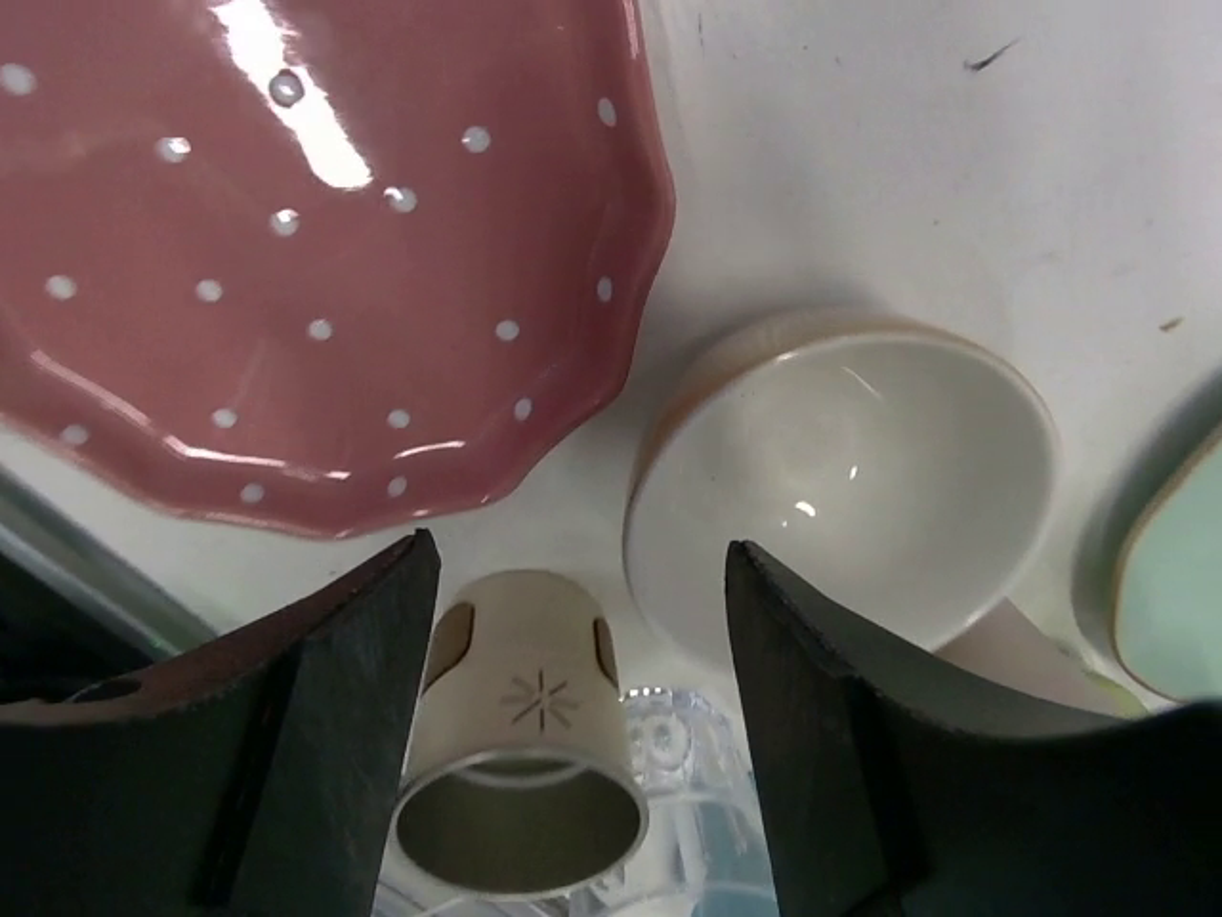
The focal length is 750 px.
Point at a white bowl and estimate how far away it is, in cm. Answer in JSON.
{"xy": [871, 447], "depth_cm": 25.8}
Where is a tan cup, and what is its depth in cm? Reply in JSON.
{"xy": [524, 803], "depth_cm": 26.3}
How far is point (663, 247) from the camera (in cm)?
19.5
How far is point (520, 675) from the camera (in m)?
0.227
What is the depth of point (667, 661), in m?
0.307
